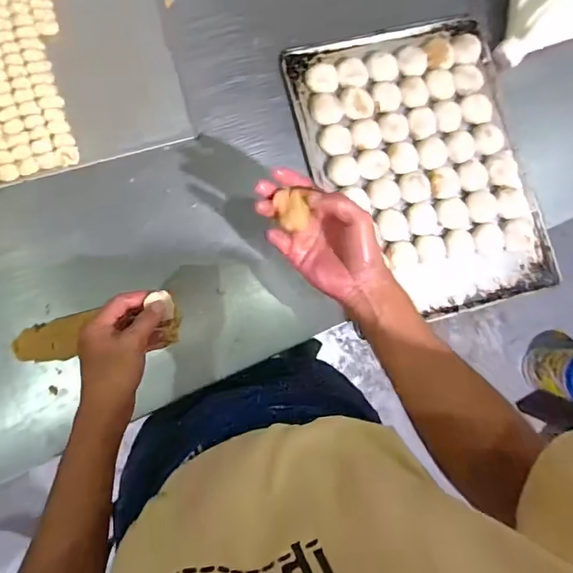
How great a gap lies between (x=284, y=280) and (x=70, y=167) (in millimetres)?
371

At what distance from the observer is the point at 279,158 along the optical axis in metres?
0.695

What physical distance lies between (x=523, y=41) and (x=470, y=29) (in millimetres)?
83

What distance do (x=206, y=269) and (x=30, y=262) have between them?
32.4 centimetres

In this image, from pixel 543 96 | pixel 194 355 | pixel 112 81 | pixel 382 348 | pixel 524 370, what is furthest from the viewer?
pixel 524 370

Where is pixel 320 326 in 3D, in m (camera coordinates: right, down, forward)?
(0.050, 0.056, 0.694)

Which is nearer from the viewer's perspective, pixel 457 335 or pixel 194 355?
pixel 194 355

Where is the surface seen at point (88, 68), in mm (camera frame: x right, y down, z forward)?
(-348, -383, 720)

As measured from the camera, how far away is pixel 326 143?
0.691 meters

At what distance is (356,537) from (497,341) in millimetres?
1549

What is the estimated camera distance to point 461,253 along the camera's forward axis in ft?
2.340

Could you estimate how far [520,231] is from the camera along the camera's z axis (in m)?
0.723

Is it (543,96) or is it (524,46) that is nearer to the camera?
(524,46)

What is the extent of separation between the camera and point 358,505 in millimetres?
351

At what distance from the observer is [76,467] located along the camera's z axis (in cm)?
42.7

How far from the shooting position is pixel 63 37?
683 mm

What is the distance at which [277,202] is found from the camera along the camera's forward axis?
0.494 metres

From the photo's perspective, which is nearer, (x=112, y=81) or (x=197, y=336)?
(x=197, y=336)

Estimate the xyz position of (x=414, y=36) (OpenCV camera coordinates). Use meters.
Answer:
(0.215, -0.423, 0.721)

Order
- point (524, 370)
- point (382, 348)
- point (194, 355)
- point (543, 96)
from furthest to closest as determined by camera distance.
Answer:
point (524, 370) > point (543, 96) > point (194, 355) > point (382, 348)

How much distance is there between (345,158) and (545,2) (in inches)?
14.95

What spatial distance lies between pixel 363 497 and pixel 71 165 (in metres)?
0.584

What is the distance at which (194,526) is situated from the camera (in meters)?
0.337
